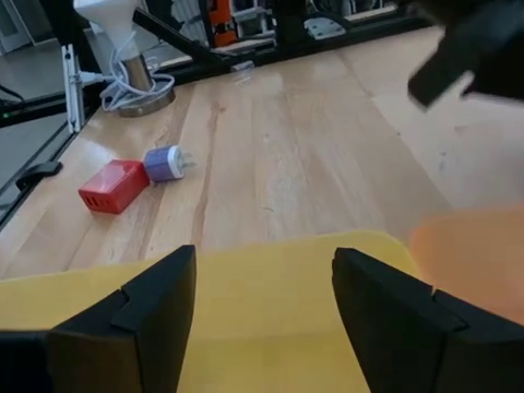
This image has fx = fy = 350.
Turn this photo upside down. Is the gripper then to the right or left of the red block near [116, 185]?
=> left
To extend this photo's scene beyond the gripper, continuing away from the red block near [116, 185], should I add canvas on the right or left edge?
=> right
